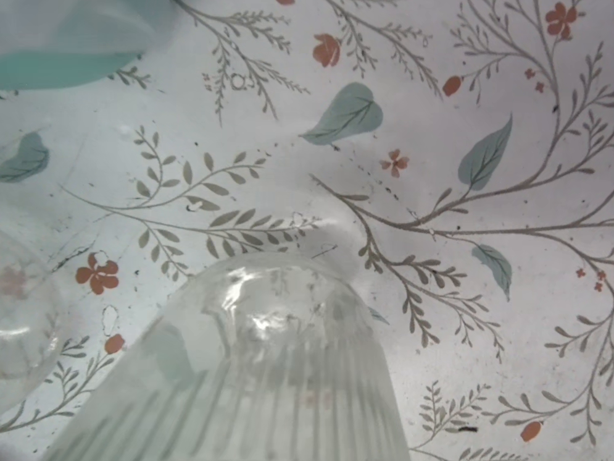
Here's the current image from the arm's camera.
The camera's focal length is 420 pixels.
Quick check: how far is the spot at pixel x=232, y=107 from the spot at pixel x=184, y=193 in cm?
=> 3.9 cm
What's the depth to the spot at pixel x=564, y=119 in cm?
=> 16.0 cm
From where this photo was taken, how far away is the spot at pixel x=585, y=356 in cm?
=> 16.7 cm
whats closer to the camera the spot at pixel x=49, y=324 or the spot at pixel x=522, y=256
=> The spot at pixel x=522, y=256
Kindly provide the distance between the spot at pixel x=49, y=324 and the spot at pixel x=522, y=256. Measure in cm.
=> 20.9 cm
